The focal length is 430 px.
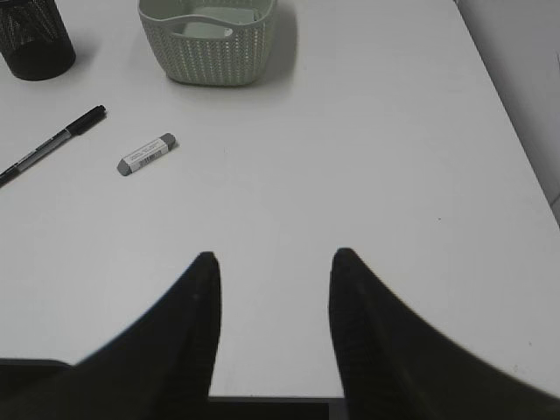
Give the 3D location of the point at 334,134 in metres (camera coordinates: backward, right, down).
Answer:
(-0.468, 0.058, -0.065)

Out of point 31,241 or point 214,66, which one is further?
point 214,66

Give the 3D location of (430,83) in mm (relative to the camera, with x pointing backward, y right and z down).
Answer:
(-525, 180, -134)

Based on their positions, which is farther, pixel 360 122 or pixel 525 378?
pixel 360 122

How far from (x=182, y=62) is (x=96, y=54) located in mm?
143

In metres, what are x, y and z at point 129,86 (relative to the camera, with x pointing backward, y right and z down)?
(-0.512, -0.181, -0.128)

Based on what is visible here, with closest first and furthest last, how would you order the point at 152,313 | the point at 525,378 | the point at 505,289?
the point at 152,313 < the point at 525,378 < the point at 505,289

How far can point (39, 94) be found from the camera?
50.0 cm

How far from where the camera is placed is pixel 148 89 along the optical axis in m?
0.51

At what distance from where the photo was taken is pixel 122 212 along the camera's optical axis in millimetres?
399

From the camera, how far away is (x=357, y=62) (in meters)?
0.55

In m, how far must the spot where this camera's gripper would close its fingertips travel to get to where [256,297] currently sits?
0.24

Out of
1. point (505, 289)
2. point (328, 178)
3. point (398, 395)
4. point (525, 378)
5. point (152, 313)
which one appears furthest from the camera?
point (328, 178)

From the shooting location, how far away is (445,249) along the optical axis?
38.2 centimetres

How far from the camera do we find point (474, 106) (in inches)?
19.69

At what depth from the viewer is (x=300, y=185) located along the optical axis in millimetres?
423

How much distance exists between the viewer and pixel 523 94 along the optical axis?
0.50 meters

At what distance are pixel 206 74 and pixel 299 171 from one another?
0.543 feet

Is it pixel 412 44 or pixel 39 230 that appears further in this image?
pixel 412 44

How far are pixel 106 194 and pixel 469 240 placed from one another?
339 millimetres

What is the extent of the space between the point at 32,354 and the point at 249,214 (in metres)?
0.20

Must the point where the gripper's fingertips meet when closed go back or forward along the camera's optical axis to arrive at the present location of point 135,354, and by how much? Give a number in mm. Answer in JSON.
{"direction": "back", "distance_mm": 49}

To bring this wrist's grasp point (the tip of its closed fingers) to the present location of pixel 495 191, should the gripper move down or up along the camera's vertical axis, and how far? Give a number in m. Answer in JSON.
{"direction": "up", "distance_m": 0.028}

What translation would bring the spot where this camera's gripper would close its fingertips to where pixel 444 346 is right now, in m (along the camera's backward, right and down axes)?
(0.047, 0.029, 0.001)

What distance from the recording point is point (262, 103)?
1.632ft

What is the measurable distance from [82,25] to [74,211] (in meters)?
0.32

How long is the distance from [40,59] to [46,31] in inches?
1.33
